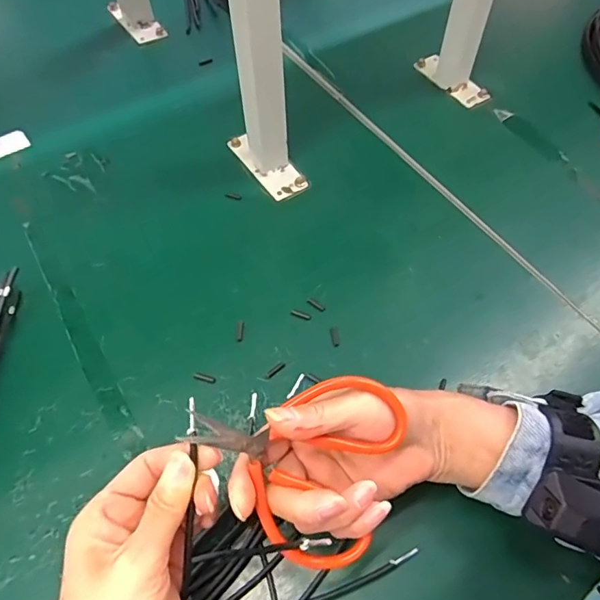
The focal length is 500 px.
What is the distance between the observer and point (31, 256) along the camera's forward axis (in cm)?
47.5

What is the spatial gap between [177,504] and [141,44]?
0.591 metres

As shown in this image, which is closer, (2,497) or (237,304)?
(2,497)

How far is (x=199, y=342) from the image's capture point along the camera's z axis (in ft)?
1.392

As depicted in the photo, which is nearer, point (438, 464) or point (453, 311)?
point (438, 464)

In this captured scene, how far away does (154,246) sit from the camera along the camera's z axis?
47.6 cm

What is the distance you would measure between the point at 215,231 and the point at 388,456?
0.899 ft

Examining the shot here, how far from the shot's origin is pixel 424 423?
11.54 inches

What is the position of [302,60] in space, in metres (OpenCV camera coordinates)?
(0.003, -0.299, 0.616)

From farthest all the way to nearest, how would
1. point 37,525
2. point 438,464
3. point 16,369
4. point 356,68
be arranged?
point 356,68 → point 16,369 → point 37,525 → point 438,464

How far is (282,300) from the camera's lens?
0.444m

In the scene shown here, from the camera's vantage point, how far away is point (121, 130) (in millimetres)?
559

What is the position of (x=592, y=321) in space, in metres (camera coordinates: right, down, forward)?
(0.259, 0.019, 0.424)

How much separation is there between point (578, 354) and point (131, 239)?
16.22 inches

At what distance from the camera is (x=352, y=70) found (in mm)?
660

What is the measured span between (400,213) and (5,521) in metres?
0.402

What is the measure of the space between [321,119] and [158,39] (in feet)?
0.841

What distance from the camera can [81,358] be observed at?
42.1 cm

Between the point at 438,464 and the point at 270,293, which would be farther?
the point at 270,293

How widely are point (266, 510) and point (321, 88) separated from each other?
49.2cm

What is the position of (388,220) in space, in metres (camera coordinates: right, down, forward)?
(0.090, -0.080, 0.494)

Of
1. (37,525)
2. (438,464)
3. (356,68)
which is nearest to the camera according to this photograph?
(438,464)

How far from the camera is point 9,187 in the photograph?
52.4 cm
